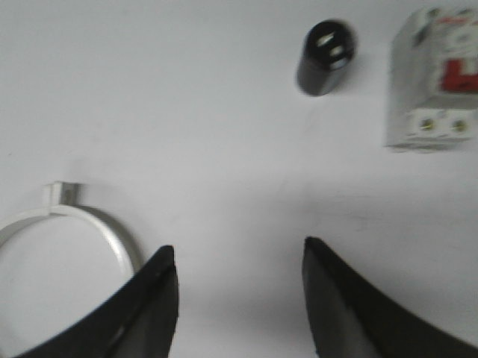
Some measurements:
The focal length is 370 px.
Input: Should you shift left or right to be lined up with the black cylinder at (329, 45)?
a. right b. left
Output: a.
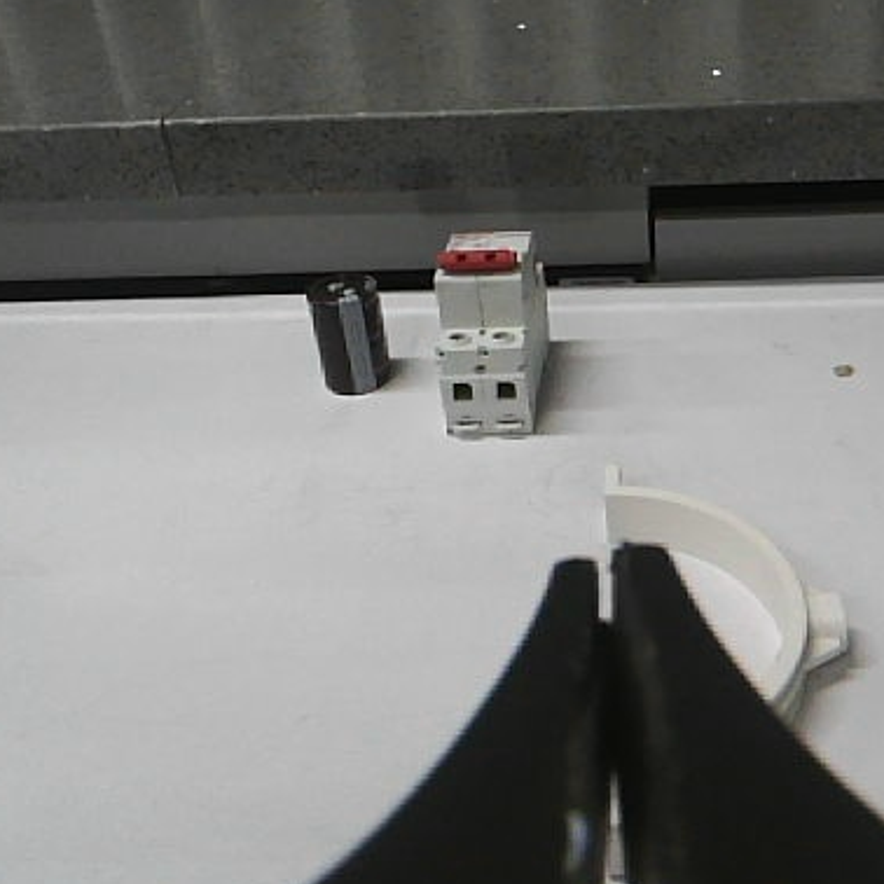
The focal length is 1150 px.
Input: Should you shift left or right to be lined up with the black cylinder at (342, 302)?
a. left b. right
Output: a.
